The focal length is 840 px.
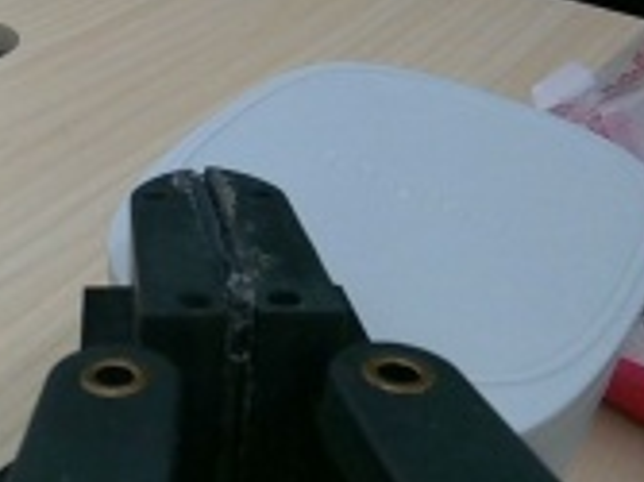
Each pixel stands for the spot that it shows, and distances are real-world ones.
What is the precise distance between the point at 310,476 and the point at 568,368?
3.2cm

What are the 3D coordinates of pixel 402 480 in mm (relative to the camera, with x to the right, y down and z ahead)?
(5, 17, 63)

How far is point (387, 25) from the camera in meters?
0.465

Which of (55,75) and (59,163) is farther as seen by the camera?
(55,75)

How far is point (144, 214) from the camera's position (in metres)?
0.101

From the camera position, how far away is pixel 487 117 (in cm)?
15.7

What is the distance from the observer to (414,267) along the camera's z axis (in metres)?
0.114

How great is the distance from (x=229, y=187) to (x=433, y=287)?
2.9 centimetres

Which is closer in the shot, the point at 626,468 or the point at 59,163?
the point at 626,468

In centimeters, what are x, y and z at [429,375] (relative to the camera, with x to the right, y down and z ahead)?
(0.9, 1.1, 7.6)

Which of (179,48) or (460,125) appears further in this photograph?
(179,48)

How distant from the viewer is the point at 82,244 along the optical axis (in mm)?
295

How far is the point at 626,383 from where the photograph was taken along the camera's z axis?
25.0 cm

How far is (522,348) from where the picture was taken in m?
0.100

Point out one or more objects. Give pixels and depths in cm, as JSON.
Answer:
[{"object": "lid", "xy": [441, 206], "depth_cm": 12.9}]

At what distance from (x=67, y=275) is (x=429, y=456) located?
0.776 feet

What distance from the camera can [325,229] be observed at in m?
0.123

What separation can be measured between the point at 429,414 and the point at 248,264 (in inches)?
1.09
